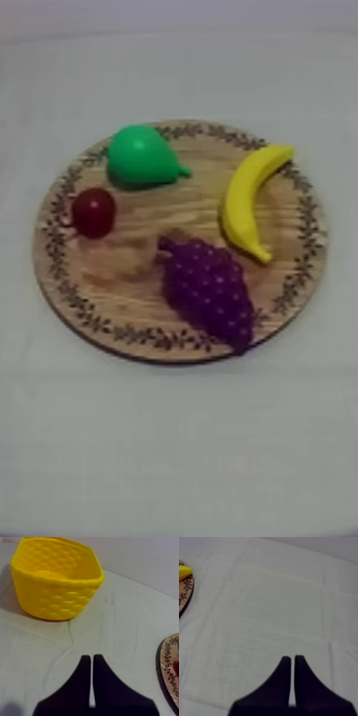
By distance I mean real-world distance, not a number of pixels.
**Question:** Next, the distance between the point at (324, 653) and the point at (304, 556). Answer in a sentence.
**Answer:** The point at (324, 653) and the point at (304, 556) are 35.3 cm apart.

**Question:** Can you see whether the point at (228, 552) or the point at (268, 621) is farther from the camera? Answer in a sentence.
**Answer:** Comparing how far the point at (228, 552) and the point at (268, 621) are from the camera, the farther is the point at (228, 552).

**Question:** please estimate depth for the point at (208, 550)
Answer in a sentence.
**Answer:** In this image, the depth of the point at (208, 550) is roughly 50.1 cm.

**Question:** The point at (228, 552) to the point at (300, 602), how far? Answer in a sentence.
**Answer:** The actual distance between the point at (228, 552) and the point at (300, 602) is close to 27.0 cm.

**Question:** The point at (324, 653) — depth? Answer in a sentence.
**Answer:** Measured from the camera, the point at (324, 653) is 31.9 cm away.

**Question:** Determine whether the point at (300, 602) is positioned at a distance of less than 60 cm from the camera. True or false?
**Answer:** true

